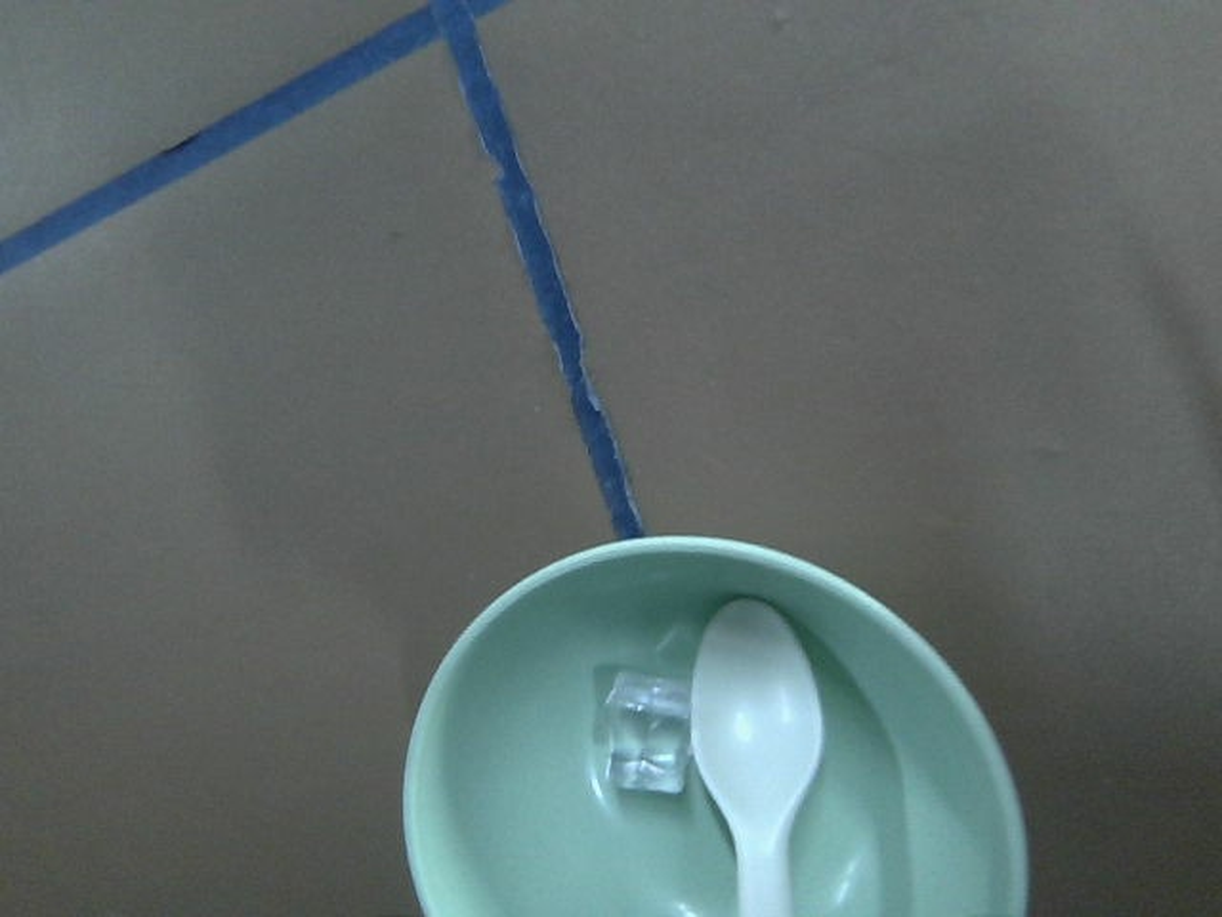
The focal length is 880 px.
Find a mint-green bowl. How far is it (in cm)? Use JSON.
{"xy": [520, 826], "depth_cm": 23.2}
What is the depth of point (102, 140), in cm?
28.0
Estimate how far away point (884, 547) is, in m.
0.23
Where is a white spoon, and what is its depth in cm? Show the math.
Location: (757, 717)
Opposite edges: (695, 757), (820, 757)
Apparent span = 820 − 695 = 125 px
Real span ≈ 3.1 cm
Distance from the camera = focal length × real span ÷ apparent span = 880 × 3.1 ÷ 125 = 21.8 cm
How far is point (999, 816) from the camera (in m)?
0.18
